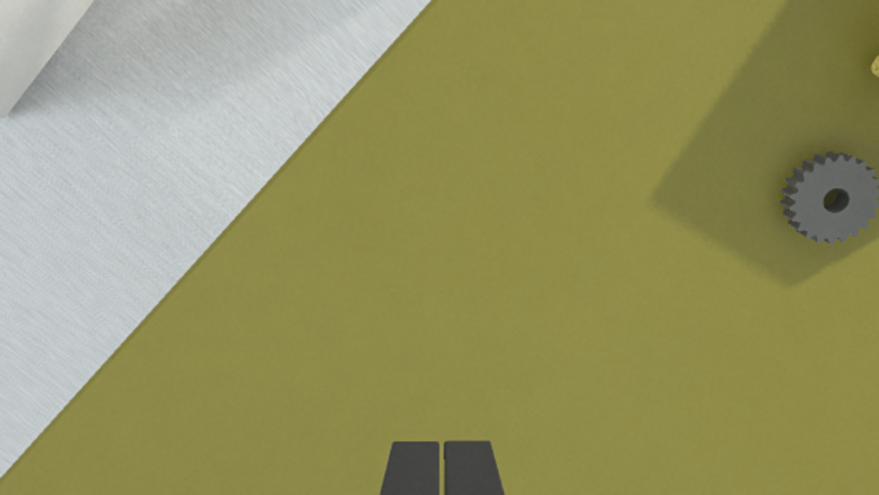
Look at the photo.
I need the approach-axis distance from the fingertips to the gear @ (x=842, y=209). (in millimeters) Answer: About 140 mm.
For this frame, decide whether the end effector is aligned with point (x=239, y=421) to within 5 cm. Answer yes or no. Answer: No.
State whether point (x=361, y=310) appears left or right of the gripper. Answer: Left.
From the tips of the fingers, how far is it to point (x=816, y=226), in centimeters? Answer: About 19.7 cm.
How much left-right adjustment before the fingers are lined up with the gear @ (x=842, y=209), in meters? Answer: 0.147 m to the right.
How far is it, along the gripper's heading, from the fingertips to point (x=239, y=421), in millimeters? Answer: About 158 mm.
